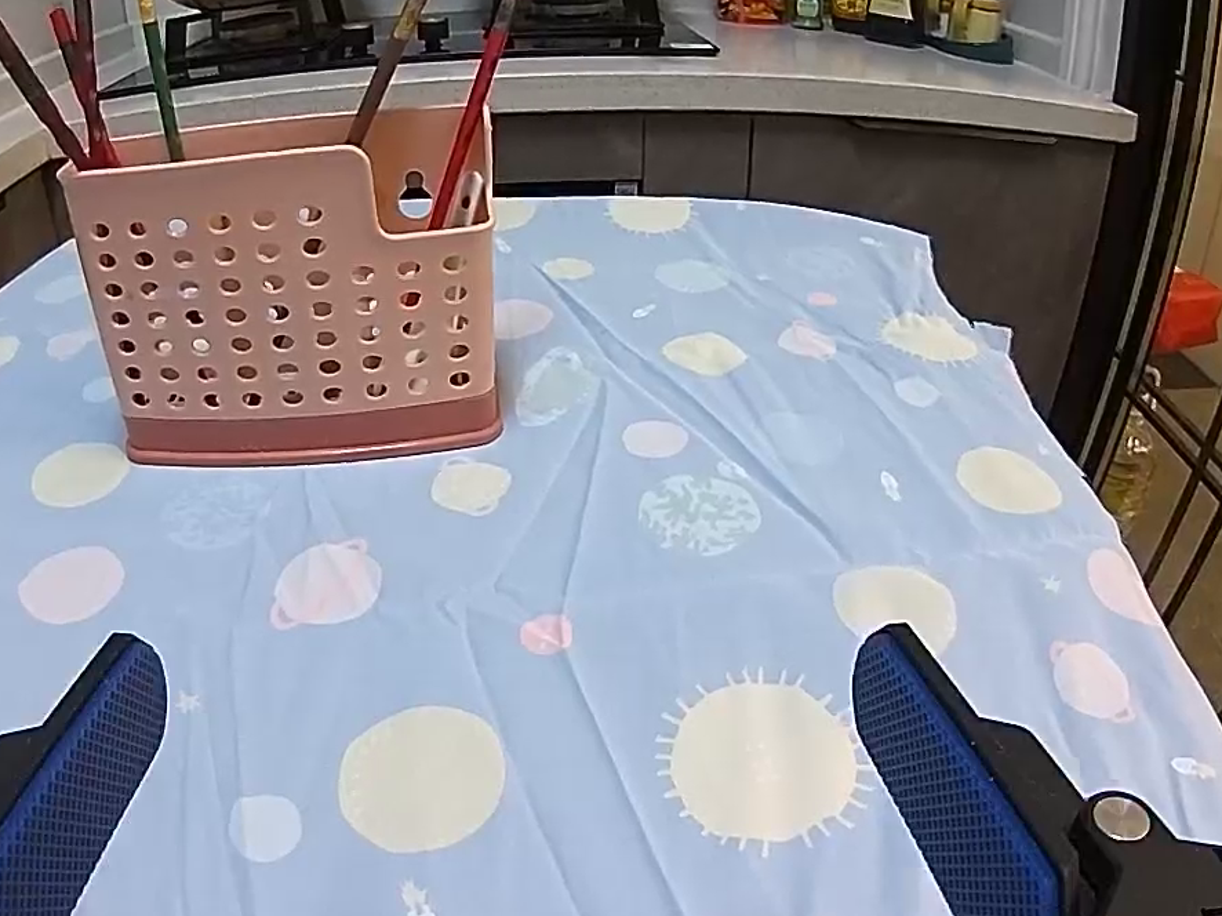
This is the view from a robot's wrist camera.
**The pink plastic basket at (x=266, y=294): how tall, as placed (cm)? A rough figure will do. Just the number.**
14

